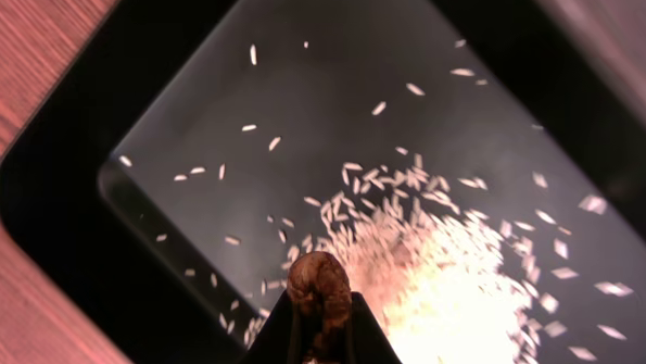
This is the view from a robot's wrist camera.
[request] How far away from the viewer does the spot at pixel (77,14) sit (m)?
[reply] 0.160
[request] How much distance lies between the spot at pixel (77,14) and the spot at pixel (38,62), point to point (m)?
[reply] 0.032
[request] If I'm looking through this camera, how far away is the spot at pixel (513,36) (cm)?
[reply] 12.9
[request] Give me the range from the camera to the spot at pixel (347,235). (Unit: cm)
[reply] 15.3
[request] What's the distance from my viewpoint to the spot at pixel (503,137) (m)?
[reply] 0.136
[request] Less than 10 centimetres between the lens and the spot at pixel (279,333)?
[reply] yep
